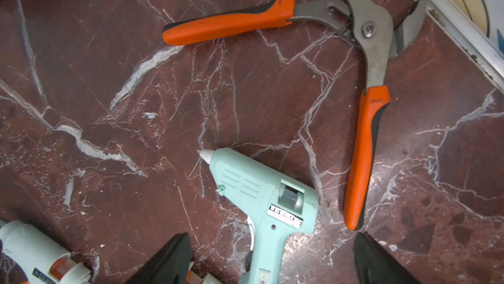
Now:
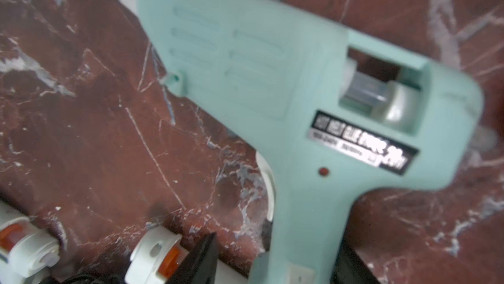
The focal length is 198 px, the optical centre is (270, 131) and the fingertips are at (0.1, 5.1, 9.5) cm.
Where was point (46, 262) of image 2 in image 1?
out of view
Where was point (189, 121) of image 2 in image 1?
[212, 196]
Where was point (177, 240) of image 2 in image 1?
[191, 266]
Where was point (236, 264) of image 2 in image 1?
[225, 281]
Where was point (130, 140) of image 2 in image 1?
[174, 203]
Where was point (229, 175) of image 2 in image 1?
[229, 225]
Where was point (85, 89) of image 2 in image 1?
[156, 174]
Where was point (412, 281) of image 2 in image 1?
[316, 283]
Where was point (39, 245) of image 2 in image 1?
[81, 274]
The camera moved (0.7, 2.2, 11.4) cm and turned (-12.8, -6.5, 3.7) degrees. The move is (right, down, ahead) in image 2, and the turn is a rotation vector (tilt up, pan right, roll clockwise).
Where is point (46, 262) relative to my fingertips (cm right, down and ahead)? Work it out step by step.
Match in image 1: out of view, so can't triangulate
Depth ≈ 15.7 cm
Right of the camera ≈ -17.8 cm
Down from the camera ≈ 9.8 cm
Offset = (right, down, depth) - fingertips = (-17.8, 9.8, 15.7) - (0.1, 5.1, 9.5) = (-17.9, 4.7, 6.2) cm
Between the fingers? no
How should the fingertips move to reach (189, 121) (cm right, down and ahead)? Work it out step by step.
Match in image 1: (212, 196)
Lens distortion: small
With the camera's turn undone = (212, 196) rotated by (12.8, 6.5, -3.7) degrees = (240, 151)
Parallax in x = 240 - 189 = 51 px
Pixels from centre = 240 - 270 = -30 px
Depth = (focal length · move right - pixels from centre · move ahead) / parallax = (198 · 0.7 - (-30) · 11.4) / 51 = (138.6 - (-342)) / 51 = 480.6 / 51 = 9.4 cm
Right of the camera = (x - centre x) · depth / focal length = (189 - 270) · 9.4 / 198 = -3.8 cm
Down from the camera = (y - centre y) · depth / focal length = (121 - 131) · 9.4 / 198 = -0.5 cm
Offset = (right, down, depth) - fingertips = (-3.8, -0.5, 9.4) - (0.1, 5.1, 9.5) = (-3.9, -5.6, -0.1) cm
Between the fingers? no
